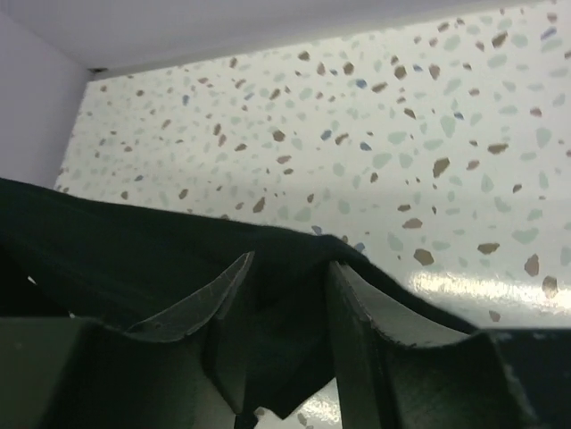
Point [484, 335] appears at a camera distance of 38mm.
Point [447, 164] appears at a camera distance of 383mm.
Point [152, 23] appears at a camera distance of 573mm.
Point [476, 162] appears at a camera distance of 371mm.
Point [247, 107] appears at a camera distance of 527mm.
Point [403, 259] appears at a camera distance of 377mm.
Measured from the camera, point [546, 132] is 350mm away.
